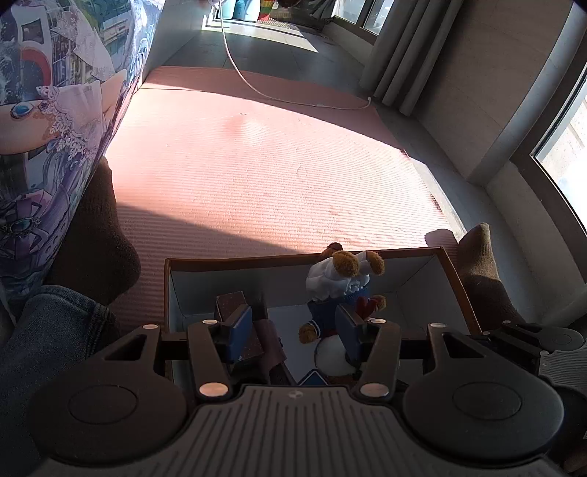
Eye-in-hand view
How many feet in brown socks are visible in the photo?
Two feet
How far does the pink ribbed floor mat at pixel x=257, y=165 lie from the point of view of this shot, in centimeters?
approx. 45.5cm
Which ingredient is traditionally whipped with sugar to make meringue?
Egg whites
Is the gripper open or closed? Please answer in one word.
Open
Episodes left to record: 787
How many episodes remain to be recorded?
787 episodes
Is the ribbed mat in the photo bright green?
No, it is not.
